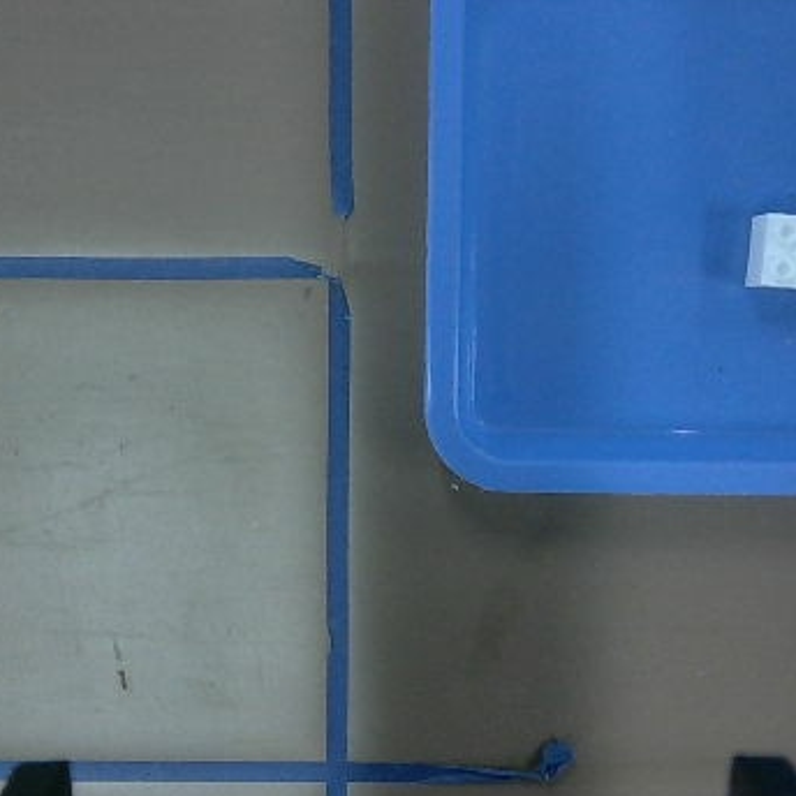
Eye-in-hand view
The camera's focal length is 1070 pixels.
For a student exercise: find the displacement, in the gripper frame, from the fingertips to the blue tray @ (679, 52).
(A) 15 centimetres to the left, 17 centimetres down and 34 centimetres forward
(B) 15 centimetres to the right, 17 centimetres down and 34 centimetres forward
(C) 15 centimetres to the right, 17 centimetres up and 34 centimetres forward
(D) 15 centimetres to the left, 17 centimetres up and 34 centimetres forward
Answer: (C) 15 centimetres to the right, 17 centimetres up and 34 centimetres forward
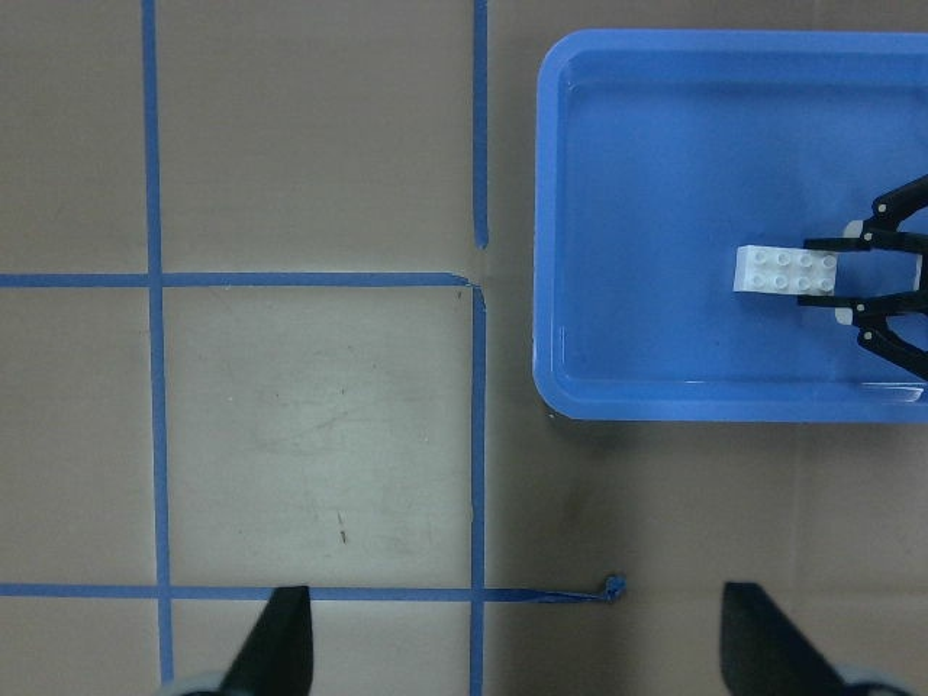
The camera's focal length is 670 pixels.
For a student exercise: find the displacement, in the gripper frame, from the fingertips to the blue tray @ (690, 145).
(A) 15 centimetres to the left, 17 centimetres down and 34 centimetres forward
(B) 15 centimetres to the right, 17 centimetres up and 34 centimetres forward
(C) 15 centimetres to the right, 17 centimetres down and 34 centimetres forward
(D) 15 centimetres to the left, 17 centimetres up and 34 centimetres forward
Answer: (B) 15 centimetres to the right, 17 centimetres up and 34 centimetres forward
